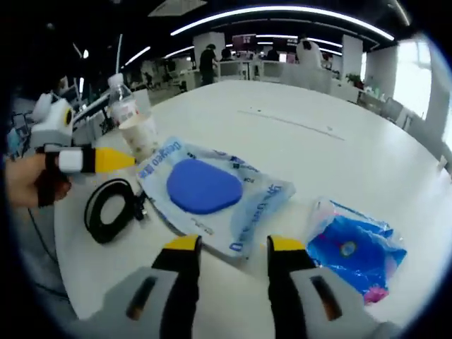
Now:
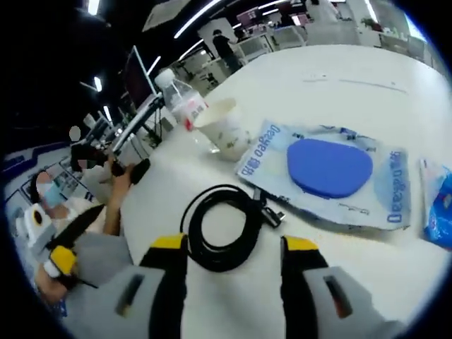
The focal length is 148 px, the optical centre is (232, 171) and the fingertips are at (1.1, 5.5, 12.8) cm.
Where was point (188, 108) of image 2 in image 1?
[120, 111]
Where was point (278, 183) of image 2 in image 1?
[156, 188]
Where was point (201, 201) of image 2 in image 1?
[105, 187]
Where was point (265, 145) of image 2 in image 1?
[163, 157]
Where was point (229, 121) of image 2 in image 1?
[139, 130]
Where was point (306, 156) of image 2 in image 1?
[188, 174]
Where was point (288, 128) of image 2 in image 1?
[187, 147]
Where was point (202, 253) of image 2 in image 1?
[93, 225]
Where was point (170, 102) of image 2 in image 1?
[112, 101]
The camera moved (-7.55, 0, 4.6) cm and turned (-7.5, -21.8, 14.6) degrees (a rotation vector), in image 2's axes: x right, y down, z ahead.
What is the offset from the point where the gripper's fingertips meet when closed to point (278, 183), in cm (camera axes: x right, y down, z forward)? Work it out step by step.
Match in image 1: (156, 188)
Lens distortion: too large to triangulate
Depth by eye: about 16.2 cm
Right of the camera: about 5.3 cm
Down from the camera: about 1.3 cm
Offset = (right, down, depth) - fingertips = (5.3, 1.3, 16.2) - (1.1, 5.5, 12.8) = (4.2, -4.2, 3.4) cm
Is that point where the fingertips would close? no
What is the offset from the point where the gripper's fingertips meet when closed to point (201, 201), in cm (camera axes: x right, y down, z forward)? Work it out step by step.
Match in image 1: (105, 187)
Lens distortion: too large to triangulate
Depth by eye: about 20.1 cm
Right of the camera = (x - centre x) * depth / focal length = (201 - 232) * 20.1 / 148 = -4.2 cm
Down from the camera = (y - centre y) * depth / focal length = (201 - 171) * 20.1 / 148 = 4.1 cm
Offset = (right, down, depth) - fingertips = (-4.2, 4.1, 20.1) - (1.1, 5.5, 12.8) = (-5.3, -1.4, 7.3) cm
Is that point where the fingertips would close? no
